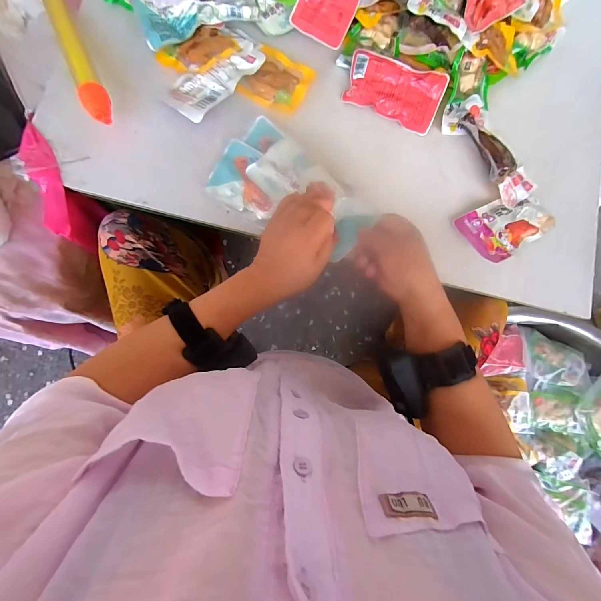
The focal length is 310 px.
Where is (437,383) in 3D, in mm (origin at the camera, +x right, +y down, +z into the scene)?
(136, 82, 307)

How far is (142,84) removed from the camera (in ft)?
1.359

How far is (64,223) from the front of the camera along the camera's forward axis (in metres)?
0.400

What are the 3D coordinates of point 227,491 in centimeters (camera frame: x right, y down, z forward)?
(-3.8, 10.0, 16.1)

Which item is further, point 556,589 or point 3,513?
point 556,589

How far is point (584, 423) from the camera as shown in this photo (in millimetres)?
725

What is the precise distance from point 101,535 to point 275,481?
8.9 centimetres

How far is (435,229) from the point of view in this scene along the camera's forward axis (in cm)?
43.5

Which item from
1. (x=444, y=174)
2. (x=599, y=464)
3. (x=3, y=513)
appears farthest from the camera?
(x=599, y=464)

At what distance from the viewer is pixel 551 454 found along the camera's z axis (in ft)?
2.331

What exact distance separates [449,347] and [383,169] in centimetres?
27.4

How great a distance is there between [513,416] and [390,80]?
2.414 feet

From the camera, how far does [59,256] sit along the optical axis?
44.2 cm

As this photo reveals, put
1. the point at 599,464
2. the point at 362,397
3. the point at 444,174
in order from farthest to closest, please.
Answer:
the point at 599,464
the point at 444,174
the point at 362,397

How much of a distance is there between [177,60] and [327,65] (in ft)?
0.678

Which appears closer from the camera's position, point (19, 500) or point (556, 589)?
point (19, 500)

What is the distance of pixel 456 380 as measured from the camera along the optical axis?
0.991 ft

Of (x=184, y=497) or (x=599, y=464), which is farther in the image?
(x=599, y=464)

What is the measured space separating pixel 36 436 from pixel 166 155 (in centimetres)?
35.4

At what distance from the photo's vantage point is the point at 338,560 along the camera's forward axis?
0.507 feet

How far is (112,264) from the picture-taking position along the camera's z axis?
0.408 metres

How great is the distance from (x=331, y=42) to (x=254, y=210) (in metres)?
0.264

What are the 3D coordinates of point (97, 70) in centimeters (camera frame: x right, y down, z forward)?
(-25.9, -29.4, 39.5)
